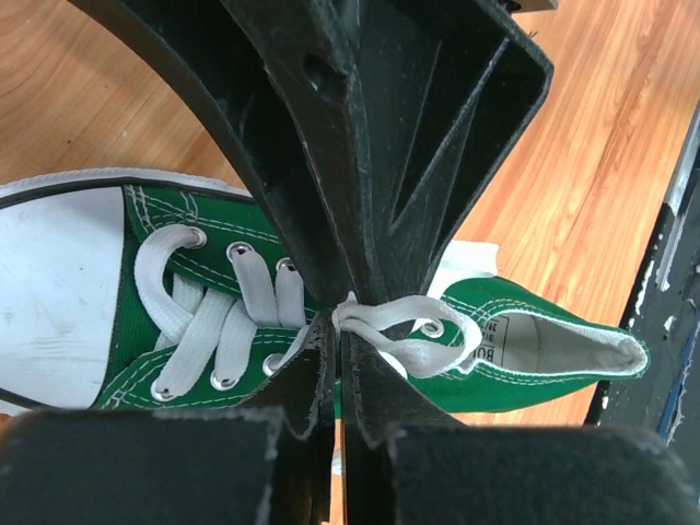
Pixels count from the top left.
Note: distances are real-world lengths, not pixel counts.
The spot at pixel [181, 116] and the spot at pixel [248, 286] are 3.5 inches apart.
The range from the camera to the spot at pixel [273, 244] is 6.6 inches.
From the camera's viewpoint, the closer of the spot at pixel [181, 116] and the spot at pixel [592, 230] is the spot at pixel [181, 116].
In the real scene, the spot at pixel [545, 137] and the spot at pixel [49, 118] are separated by 10.3 inches, point to point.
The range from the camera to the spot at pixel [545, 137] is 11.5 inches.
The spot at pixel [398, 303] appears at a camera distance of 4.9 inches.
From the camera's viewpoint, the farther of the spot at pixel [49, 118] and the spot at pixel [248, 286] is the spot at pixel [49, 118].
